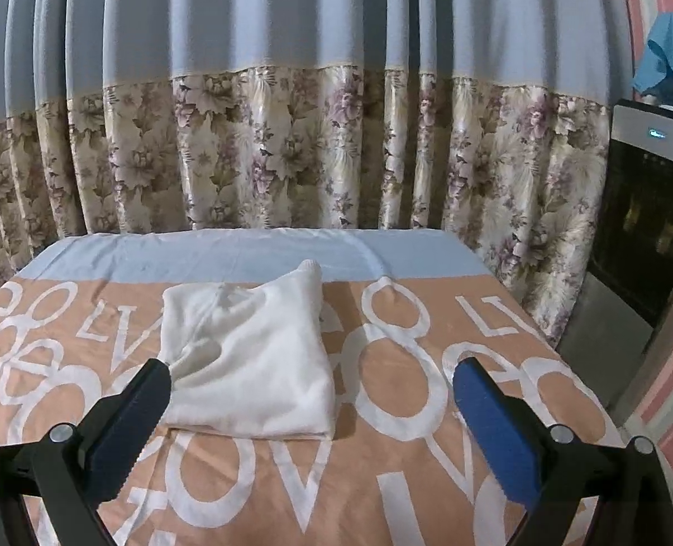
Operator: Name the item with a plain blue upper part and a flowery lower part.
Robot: A curtain
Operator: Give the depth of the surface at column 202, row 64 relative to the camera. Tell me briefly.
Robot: About 29.1 inches.
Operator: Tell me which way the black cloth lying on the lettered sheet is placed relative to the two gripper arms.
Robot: The cloth on the lettered sheet is white, not black, and it lies beyond the arms, nearer the left one.
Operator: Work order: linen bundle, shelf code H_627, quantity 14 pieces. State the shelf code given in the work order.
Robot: The shelf code is H_627.
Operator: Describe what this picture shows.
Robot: Two dark gripper arms reach over a surface covered with a brown and blue lettered sheet, where a white cloth lies in front of a blue and floral curtain.
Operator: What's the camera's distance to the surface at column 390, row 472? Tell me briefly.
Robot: 10.6 inches, roughly.
